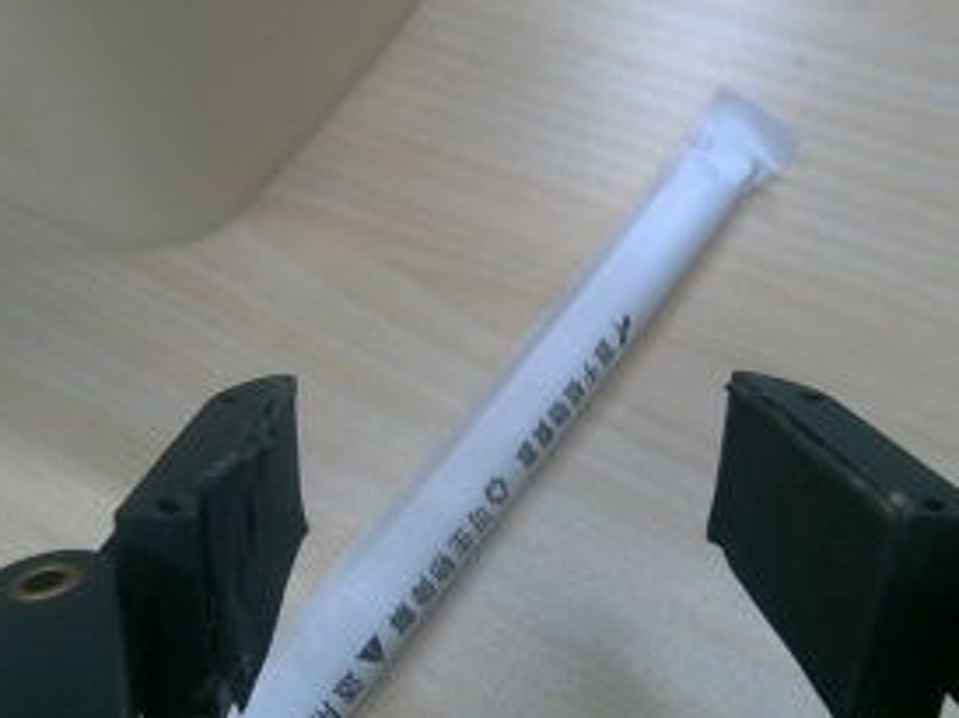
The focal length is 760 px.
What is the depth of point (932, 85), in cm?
21.4
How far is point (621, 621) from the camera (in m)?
0.141
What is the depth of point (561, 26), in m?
0.228
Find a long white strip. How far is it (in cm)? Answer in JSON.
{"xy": [341, 642], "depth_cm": 13.0}
